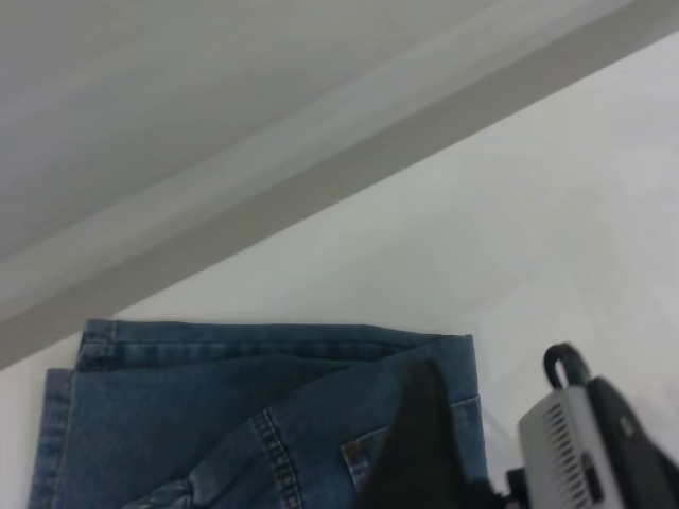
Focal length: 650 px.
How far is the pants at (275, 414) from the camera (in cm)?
43.2
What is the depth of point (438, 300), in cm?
46.2
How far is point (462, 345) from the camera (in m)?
0.452
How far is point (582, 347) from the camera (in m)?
0.456
